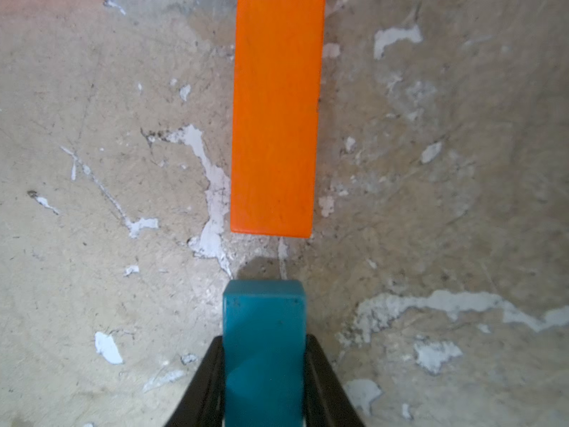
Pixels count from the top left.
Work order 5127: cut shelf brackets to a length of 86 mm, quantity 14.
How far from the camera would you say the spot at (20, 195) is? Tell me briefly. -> Approximately 10.6 cm.
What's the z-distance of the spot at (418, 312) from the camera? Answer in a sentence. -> I'd say 9.5 cm.
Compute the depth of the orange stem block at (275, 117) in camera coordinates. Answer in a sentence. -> I'd say 7.9 cm.
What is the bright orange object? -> It is a long rectangular block.
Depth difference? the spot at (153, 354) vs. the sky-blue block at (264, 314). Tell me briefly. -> Around 2.3 cm, I think.
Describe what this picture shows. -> A teal block sits between the dark fingers of a gripper, just below an orange block on a worn, scuffed surface with pale patches.
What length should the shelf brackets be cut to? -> The shelf brackets should be cut to 86 mm.
